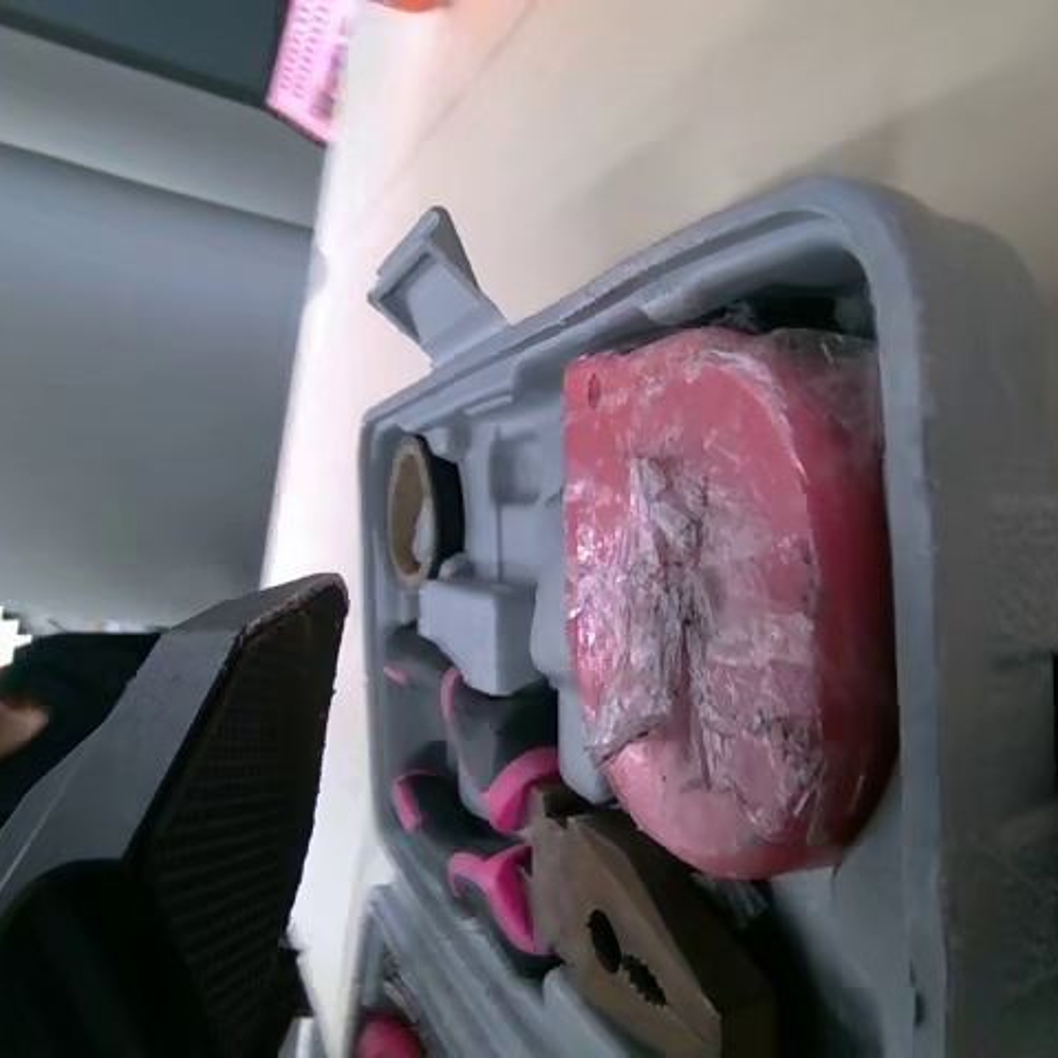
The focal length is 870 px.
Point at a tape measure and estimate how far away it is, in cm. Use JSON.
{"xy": [717, 598], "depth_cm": 7.9}
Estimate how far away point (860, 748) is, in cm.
6.9
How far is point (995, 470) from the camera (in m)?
0.07
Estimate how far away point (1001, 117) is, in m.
0.10
